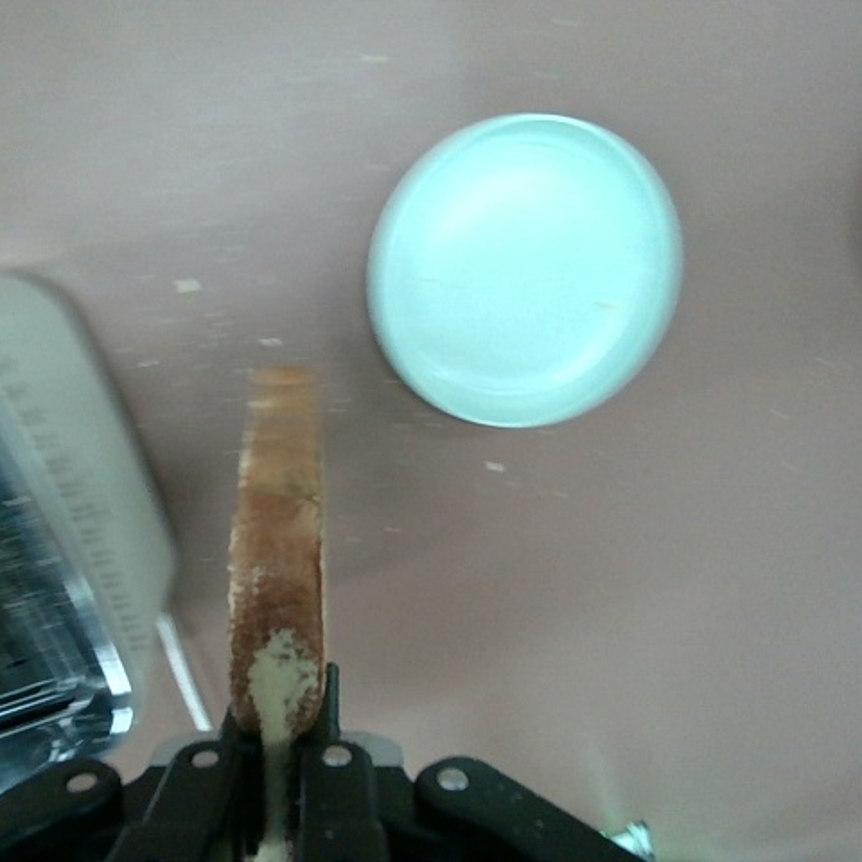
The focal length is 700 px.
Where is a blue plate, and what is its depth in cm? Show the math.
Location: (527, 252)
Edges: (525, 115), (525, 426)
Apparent span = 426 - 115 = 311 px
True span ≈ 20.0 cm
Distance from the camera = focal length · true span / apparent span = 700 · 20.0 / 311 = 45.0 cm
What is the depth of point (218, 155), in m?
0.431
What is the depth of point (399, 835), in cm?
10.7
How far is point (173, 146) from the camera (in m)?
0.428
